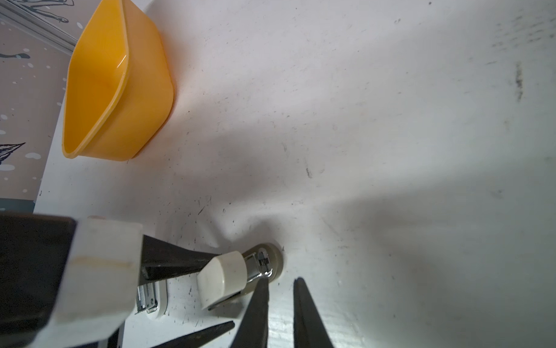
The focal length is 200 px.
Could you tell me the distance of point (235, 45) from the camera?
0.777 feet

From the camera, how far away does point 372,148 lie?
140 millimetres

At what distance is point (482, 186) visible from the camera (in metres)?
0.108

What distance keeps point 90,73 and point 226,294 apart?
1.456 ft

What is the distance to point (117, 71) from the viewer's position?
38.7cm

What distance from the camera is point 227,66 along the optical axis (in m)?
0.236

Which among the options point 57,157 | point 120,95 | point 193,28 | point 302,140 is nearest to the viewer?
point 302,140

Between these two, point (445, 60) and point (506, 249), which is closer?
point (506, 249)

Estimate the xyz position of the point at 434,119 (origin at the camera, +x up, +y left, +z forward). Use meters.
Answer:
(0.032, -0.097, 0.125)

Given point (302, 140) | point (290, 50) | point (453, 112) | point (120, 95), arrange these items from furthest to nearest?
point (120, 95), point (290, 50), point (302, 140), point (453, 112)

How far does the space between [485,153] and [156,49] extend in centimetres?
37.0

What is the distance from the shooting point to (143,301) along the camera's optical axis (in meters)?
0.207

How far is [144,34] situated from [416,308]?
390 mm

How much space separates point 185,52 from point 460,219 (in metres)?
0.346

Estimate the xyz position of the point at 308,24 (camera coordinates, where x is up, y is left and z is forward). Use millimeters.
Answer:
(131, -28, 189)

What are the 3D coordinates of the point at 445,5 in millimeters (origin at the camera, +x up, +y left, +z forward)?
(106, -112, 134)

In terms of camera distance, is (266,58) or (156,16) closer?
(266,58)

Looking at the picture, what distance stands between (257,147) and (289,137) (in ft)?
0.107

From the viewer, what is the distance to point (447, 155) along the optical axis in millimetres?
118

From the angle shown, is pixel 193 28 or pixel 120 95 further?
pixel 193 28

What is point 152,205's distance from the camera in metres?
0.259

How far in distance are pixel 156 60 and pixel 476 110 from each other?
0.331 meters

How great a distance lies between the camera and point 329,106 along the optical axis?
162 mm
